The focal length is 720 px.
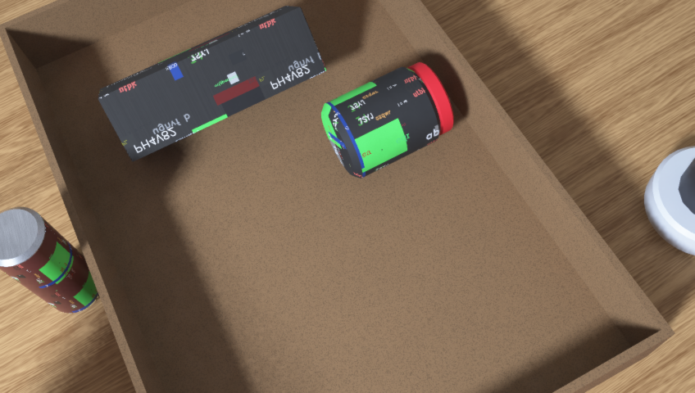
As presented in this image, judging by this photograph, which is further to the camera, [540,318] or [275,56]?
[275,56]

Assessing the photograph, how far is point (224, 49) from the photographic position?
70.5 cm

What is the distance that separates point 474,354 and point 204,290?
261 mm

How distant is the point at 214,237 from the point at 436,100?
0.256 metres

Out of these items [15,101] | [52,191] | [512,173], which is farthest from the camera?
[15,101]

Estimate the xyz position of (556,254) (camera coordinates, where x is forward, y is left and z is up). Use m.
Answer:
(0.684, -0.198, -0.055)

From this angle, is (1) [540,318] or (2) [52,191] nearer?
(1) [540,318]

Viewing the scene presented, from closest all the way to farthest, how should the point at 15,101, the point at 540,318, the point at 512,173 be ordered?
the point at 540,318 → the point at 512,173 → the point at 15,101

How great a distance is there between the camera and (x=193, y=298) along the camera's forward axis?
690 mm

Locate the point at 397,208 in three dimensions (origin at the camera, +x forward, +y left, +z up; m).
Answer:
(0.717, -0.050, -0.012)

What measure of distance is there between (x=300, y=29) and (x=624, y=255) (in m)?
0.383

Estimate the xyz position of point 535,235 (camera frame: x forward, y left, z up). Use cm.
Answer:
(69.4, -18.1, -3.7)

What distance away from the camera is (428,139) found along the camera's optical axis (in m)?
0.701

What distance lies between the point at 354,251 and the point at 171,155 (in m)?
0.224

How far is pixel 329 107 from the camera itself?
26.98 inches

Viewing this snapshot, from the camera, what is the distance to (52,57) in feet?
2.710

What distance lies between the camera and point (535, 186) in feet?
2.202

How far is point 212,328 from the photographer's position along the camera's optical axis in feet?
2.215

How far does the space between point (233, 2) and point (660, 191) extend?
0.514 metres

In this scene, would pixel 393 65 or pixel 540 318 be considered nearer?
pixel 540 318

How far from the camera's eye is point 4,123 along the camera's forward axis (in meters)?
0.800

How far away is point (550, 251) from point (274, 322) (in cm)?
26.9

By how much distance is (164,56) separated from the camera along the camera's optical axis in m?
0.822
